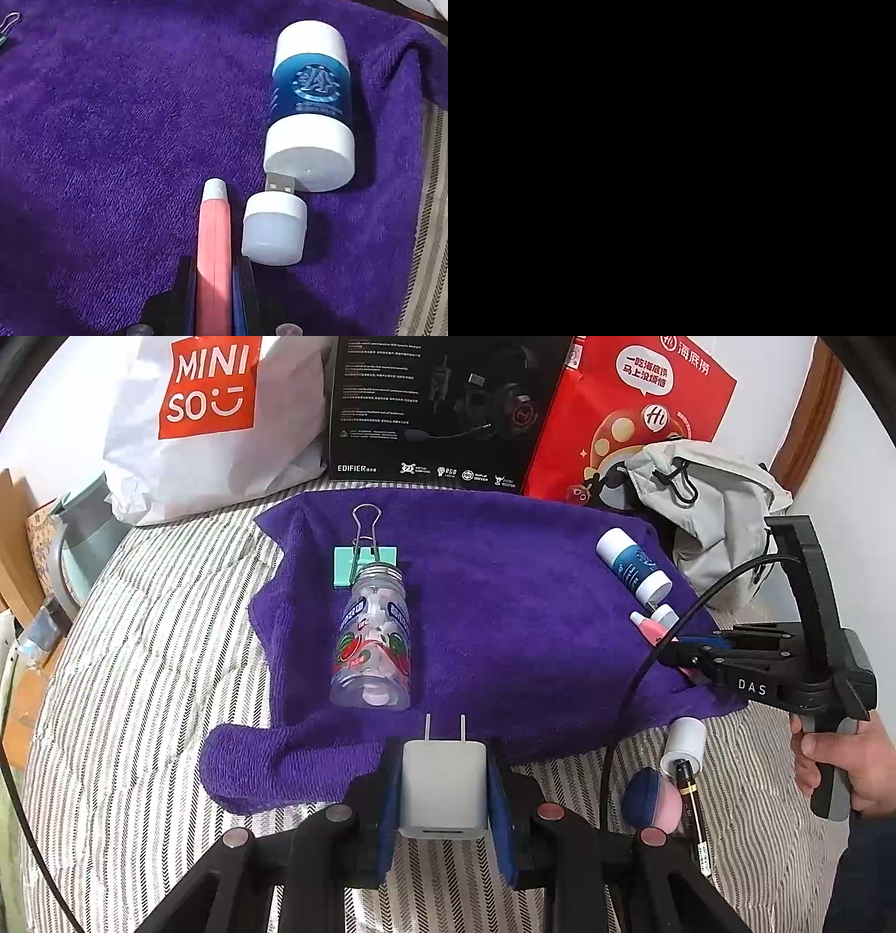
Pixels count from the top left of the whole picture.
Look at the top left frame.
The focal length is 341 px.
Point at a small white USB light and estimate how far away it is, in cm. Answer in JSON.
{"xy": [274, 229], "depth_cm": 11.5}
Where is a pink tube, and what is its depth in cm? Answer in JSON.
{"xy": [214, 246], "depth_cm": 11.9}
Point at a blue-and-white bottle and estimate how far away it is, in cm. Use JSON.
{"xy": [313, 102], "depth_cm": 12.2}
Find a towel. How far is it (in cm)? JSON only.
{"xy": [97, 135], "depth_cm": 16.1}
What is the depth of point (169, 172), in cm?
15.0
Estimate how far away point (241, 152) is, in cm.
15.2
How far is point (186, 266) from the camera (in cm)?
11.0
